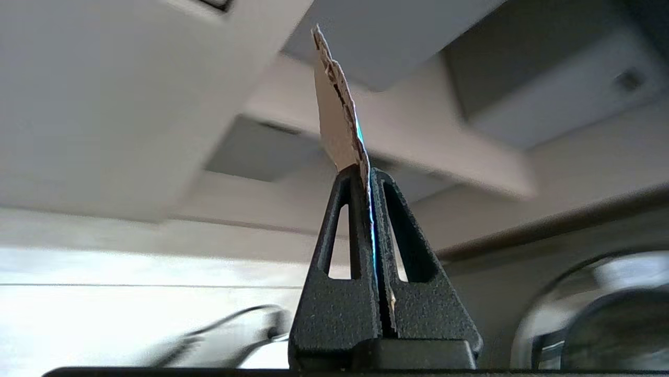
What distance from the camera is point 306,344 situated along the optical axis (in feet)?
0.221

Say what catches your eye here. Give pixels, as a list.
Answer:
- card (339,126)

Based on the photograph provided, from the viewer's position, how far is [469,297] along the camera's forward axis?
90.6 cm

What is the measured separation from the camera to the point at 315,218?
980 mm
